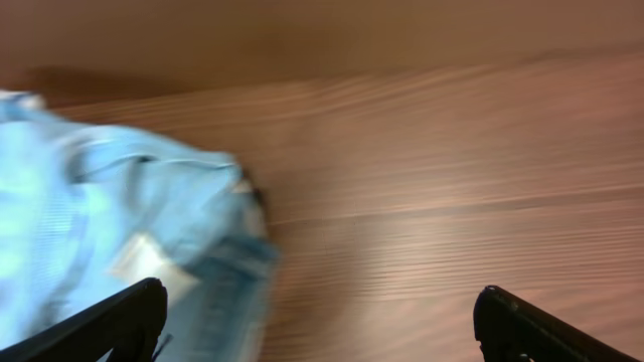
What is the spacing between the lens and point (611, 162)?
1.147 feet

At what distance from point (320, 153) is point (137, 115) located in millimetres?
226

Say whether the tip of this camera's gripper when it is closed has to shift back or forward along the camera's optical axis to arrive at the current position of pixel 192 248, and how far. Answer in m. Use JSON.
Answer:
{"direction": "forward", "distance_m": 0.148}

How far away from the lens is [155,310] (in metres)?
0.09

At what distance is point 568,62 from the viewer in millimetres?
374

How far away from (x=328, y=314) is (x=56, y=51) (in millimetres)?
351

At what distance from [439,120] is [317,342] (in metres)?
0.27

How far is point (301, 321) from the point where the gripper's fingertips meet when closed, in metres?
0.26

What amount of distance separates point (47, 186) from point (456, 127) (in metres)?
0.38

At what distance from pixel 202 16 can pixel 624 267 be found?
46.1 centimetres

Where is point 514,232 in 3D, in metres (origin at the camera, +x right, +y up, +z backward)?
(0.201, -0.054, -0.341)

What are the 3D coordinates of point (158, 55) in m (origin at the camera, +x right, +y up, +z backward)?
(-0.155, 0.118, -0.305)

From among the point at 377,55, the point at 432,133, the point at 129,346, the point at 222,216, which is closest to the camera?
the point at 129,346

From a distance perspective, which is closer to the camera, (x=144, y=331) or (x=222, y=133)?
(x=144, y=331)

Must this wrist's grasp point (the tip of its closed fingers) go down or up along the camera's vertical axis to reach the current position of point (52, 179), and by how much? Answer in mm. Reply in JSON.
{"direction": "up", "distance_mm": 35}

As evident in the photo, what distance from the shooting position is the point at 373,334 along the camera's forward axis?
329mm

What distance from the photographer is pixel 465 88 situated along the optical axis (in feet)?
1.23

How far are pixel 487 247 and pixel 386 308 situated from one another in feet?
0.40

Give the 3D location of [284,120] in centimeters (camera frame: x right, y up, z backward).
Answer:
(-4.5, 7.1, -37.9)

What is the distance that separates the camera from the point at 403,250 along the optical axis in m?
0.34

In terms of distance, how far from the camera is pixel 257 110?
383mm

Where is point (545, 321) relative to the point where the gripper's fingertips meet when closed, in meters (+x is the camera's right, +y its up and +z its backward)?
(0.049, 0.003, 0.025)

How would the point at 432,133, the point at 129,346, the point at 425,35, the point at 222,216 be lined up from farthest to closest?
the point at 432,133 > the point at 425,35 > the point at 222,216 > the point at 129,346

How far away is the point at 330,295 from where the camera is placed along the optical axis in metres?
0.34

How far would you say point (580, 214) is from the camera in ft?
1.12

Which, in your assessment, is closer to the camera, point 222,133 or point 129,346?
point 129,346

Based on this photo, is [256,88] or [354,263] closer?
[354,263]
